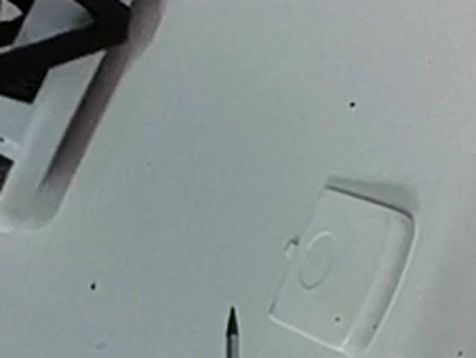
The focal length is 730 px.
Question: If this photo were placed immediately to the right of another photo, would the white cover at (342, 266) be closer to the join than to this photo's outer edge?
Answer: no

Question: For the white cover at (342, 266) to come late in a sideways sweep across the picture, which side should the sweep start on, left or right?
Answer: left

